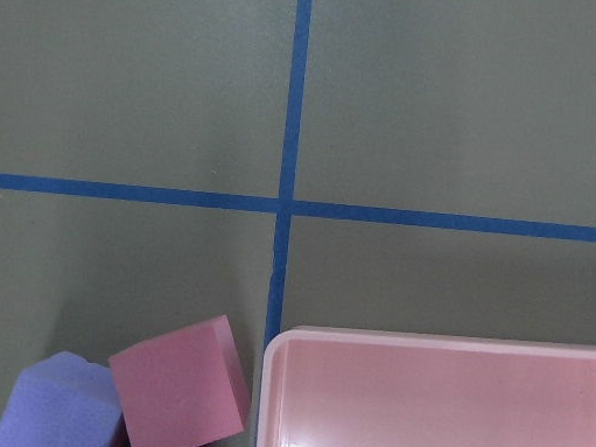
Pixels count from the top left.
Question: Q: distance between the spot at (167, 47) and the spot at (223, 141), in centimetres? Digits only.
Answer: 7.6

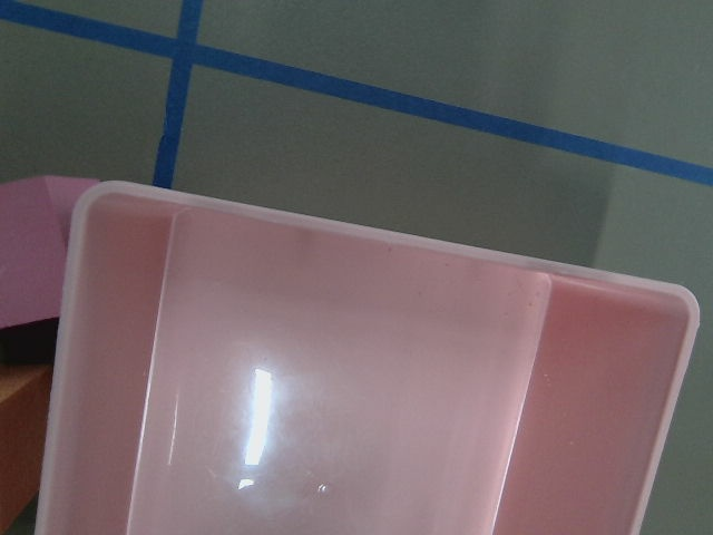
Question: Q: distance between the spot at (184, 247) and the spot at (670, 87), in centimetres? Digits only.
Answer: 29.2

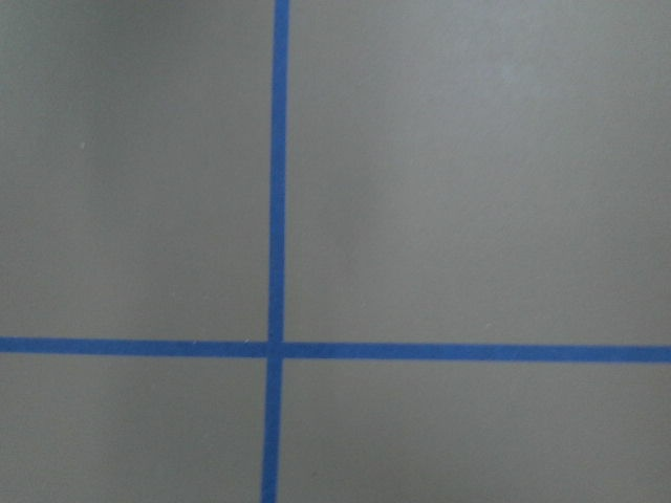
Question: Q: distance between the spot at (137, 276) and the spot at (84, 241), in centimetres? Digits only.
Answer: 4.3

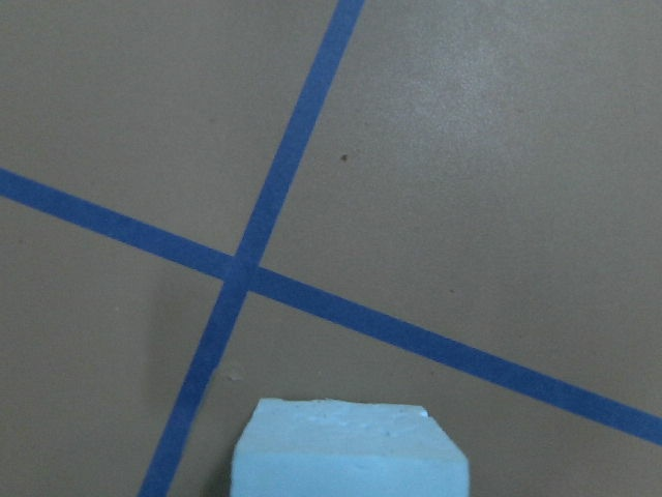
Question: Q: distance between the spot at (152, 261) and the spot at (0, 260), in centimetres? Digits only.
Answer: 5.6

